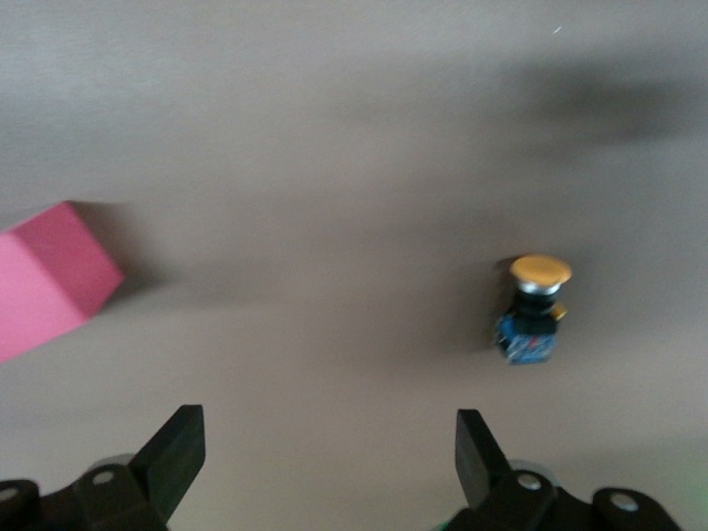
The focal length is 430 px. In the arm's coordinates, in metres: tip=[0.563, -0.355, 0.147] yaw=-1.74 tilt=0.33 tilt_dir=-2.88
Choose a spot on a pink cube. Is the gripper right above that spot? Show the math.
Pink cube: at (58, 276)
Where the gripper would land: (312, 279)
Offset right in the image ≈ -0.135 m
Offset up in the image ≈ 0.035 m
Image right, in the arm's axes = (cos(yaw), sin(yaw)) = (cos(-1.74), sin(-1.74)) = (-0.168, -0.986)
Image up, in the arm's axes = (-sin(yaw), cos(yaw)) = (0.986, -0.168)
Move = offset right · image right + offset up · image up = -0.135 · (-0.168, -0.986) + 0.035 · (0.986, -0.168) = (0.057, 0.127) m
Target = tip + move = (0.563, -0.355) + (0.057, 0.127) = (0.620, -0.228) m
Distance to move = √(0.057² + 0.127²) = 0.139 m
Lined up (within 0.02 m)? 0.139 ≥ 0.02, so no
